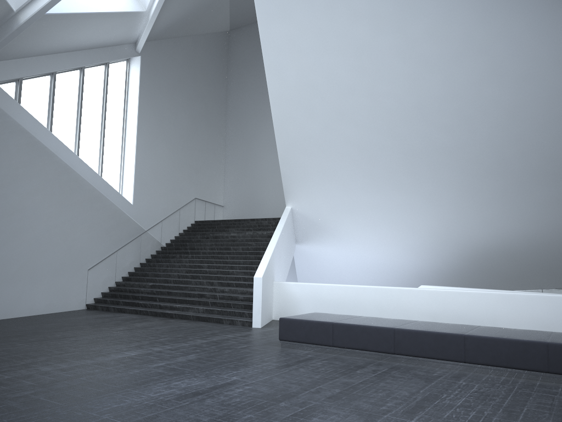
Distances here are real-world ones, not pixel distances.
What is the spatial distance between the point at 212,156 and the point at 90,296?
37.0 ft

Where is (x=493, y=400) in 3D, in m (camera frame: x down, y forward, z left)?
(2.32, 5.96, -2.60)

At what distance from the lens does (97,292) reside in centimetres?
1641

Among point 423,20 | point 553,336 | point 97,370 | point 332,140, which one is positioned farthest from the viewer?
point 332,140

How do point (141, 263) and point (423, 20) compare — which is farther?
point (141, 263)

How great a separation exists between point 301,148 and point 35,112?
26.7 feet

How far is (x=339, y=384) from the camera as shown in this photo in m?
6.61

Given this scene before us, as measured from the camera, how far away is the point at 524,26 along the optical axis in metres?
9.26

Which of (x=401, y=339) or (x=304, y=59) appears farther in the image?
(x=304, y=59)

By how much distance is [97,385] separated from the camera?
626 cm

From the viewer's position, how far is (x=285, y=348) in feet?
30.7

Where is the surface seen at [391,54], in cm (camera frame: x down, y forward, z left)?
(-361, 1124, -255)

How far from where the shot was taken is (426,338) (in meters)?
7.95

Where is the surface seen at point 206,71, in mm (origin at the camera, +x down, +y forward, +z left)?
(-7103, 24752, 3810)

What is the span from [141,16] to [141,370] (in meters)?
13.0

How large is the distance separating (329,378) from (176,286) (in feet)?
31.8

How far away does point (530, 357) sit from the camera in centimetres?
712

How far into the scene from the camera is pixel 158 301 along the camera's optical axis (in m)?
15.2

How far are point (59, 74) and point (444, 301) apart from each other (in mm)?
13446

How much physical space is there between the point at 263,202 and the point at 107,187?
9754 millimetres

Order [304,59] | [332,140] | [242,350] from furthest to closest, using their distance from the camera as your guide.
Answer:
[332,140] > [304,59] > [242,350]

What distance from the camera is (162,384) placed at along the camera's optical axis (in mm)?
6364

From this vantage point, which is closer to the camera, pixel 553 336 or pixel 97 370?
pixel 97 370
